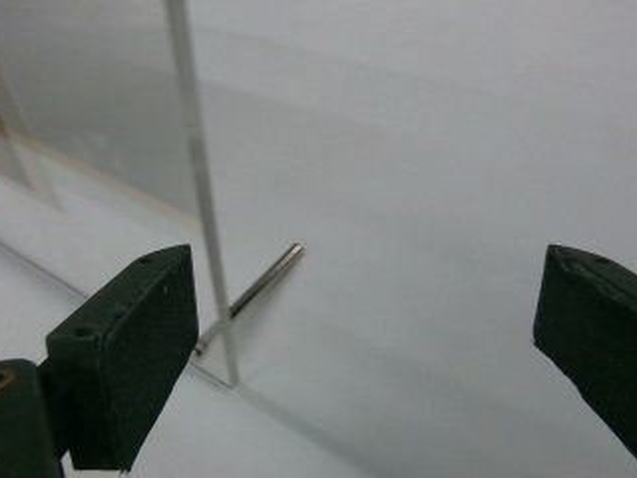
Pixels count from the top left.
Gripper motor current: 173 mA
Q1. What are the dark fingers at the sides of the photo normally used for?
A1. They are used for gripping and holding objects.

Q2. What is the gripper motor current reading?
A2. 173 mA

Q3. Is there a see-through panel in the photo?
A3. Yes, there is.

Q4. How much farther than the surface at (208, 457) is the surface at (217, 210) from the camera? [m] No need to be exact.
A4. 0.07

Q5. Give an estimate of the distance between the pin located at (259, 281) and the surface at (132, 84). [m] No need to be exact.
A5. 0.20

Q6. Compute the depth of the surface at (54, 162) in camera coordinates. [m] No need to be exact.
A6. 0.26

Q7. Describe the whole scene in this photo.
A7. A thin metal rod lies on a plain white surface, passing behind or through the edge of a clear, upright panel. Two dark gripper fingers come in from the left and right sides. The background is pale and mostly empty, with soft shadows.

Q8. Guess how far the pin located at (259, 281) is from the lens. [m] No need to be exact.
A8. 0.19

